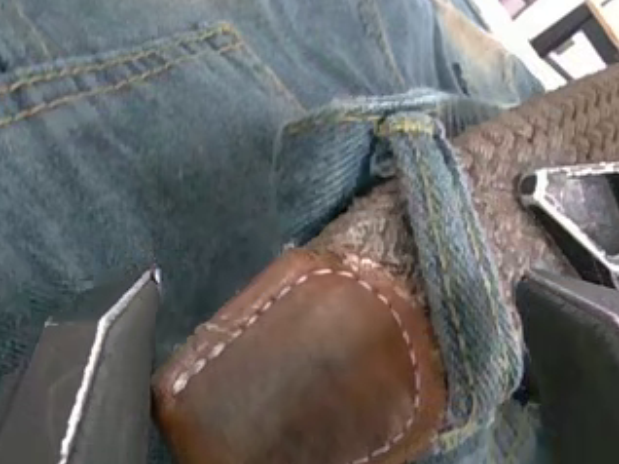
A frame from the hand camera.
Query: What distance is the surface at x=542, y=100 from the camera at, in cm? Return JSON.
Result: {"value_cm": 14.5}
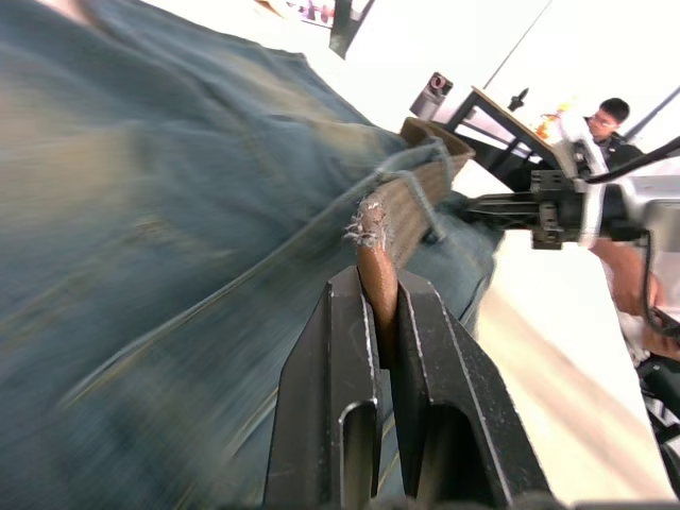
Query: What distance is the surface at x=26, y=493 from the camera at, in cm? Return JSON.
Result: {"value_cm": 9.9}
